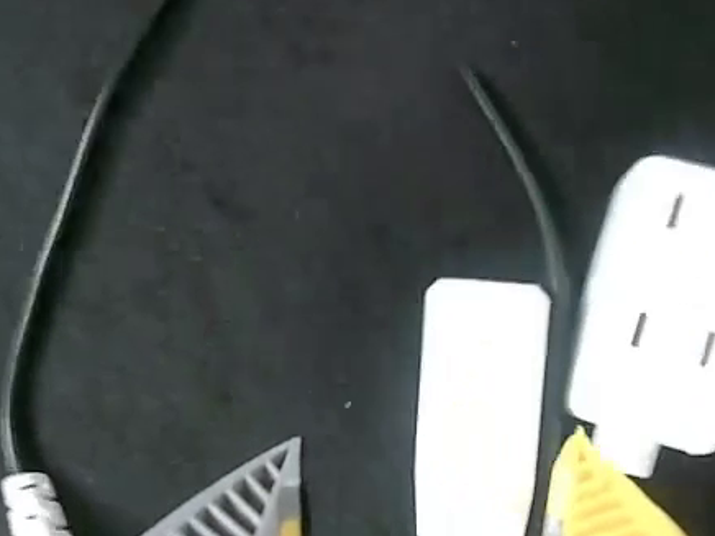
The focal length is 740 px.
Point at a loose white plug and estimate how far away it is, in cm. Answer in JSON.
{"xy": [479, 395], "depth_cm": 13.3}
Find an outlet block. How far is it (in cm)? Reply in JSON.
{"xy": [684, 371], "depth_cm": 13.1}
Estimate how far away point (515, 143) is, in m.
0.15
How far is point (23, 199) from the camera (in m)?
0.17
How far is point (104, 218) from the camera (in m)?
0.17
